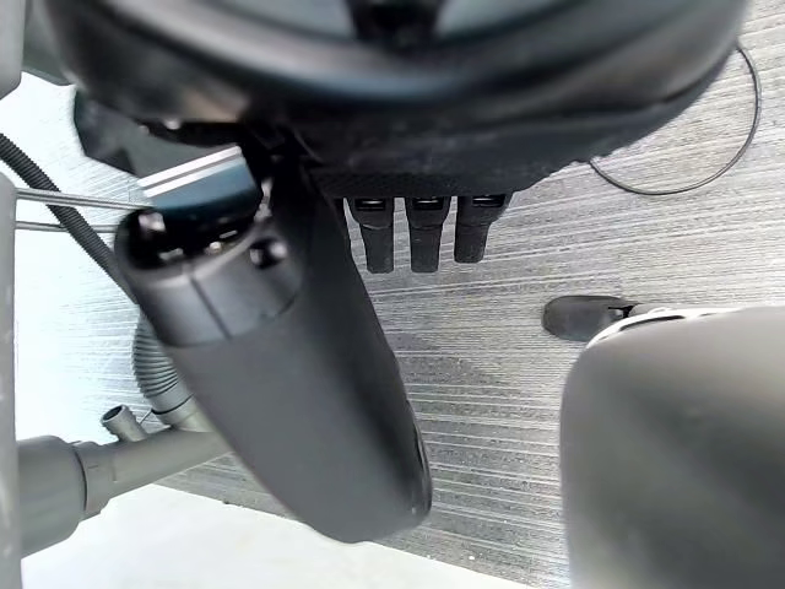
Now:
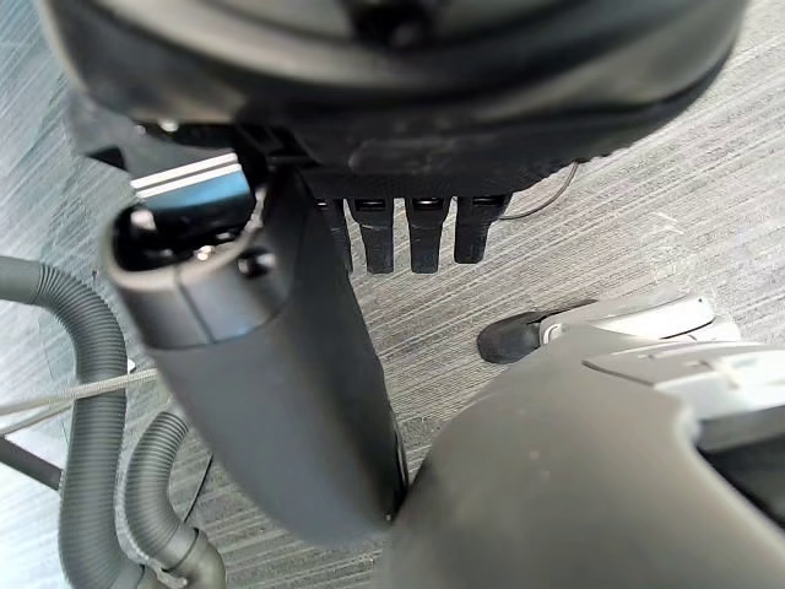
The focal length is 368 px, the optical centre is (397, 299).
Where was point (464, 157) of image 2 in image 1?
on the gripper
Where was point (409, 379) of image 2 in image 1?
[458, 320]
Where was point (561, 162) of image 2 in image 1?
on the gripper
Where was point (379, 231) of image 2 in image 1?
on the gripper
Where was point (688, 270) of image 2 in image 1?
out of view
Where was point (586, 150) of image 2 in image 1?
on the gripper
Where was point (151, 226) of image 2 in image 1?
on the gripper
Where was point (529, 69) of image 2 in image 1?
on the gripper
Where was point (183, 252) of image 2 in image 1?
on the gripper
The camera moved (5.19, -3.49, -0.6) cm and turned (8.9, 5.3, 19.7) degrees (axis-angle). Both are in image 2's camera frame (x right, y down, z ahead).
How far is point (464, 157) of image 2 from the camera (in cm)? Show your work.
In image 1: it moves with the camera, so can't triangulate
Depth by eye ≈ 6.1 cm
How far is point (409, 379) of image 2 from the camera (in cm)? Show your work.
In image 1: (458, 320)
Lens distortion: small
Without the rotation = (458, 320) rotated by (-8.9, -5.3, -19.7) degrees = (438, 360)
Disparity in x = 438 − 409 = 29 px
Pixels from centre = 438 − 397 = 41 px
Depth = (focal length × move right − pixels from centre × move ahead) / disparity = (368 × 5.19 − 41 × (-0.6)) / 29 = (1909.92 − (-24.6)) / 29 = 1934.52 / 29 = 66.7 cm
